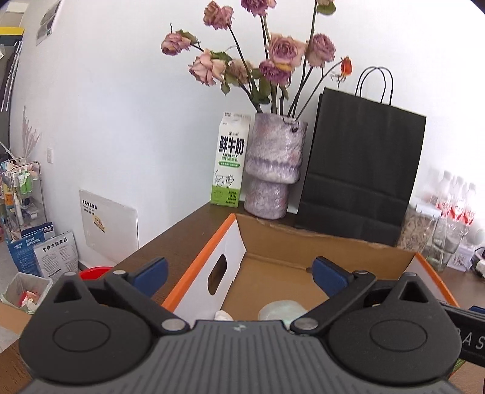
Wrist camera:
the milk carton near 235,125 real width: 6.9 centimeters.
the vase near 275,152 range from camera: 47.0 centimeters.
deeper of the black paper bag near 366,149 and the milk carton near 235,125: The milk carton.
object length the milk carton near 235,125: 23.1 centimeters.
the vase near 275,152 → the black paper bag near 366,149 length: 20.1 centimeters.
